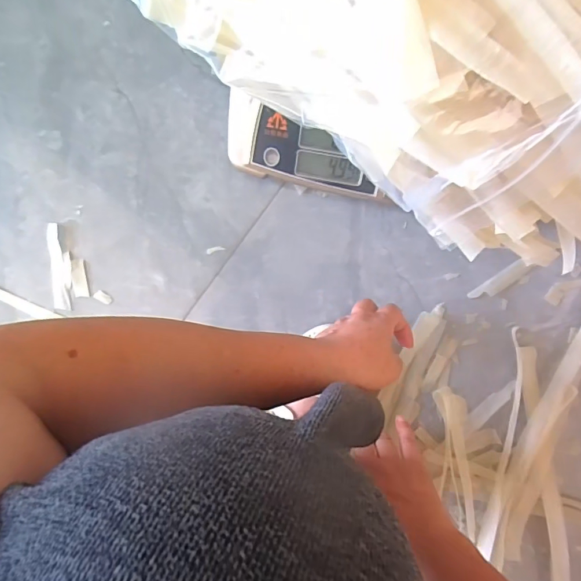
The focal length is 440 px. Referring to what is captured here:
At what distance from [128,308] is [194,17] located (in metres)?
0.325

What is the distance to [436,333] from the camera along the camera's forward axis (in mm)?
496

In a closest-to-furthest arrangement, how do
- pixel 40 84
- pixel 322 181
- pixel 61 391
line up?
pixel 61 391, pixel 322 181, pixel 40 84

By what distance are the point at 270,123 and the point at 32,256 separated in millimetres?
334

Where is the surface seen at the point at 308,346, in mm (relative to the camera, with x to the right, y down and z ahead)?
(13, 41, 322)

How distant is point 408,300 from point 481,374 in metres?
0.119

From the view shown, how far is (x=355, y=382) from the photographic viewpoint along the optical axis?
0.338 m

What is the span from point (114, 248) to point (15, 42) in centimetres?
28.5

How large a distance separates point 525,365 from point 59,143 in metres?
0.600

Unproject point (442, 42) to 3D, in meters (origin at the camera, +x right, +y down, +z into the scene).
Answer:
(0.073, -0.119, 0.210)

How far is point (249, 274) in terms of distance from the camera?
517 mm

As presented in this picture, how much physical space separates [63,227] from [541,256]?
51.7cm

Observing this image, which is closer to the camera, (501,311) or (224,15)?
(224,15)

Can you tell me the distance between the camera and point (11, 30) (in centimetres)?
54.0

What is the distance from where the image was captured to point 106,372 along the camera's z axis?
222mm

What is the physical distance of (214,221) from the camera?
518 mm

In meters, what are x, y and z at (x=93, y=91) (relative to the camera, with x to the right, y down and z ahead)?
(-0.238, -0.240, 0.529)

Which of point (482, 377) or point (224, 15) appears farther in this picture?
point (482, 377)

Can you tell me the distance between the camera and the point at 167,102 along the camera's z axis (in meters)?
0.519

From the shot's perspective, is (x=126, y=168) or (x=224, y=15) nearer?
(x=224, y=15)

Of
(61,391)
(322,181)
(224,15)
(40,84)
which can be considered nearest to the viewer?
(61,391)

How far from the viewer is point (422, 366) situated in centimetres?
50.1

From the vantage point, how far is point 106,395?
0.717 ft
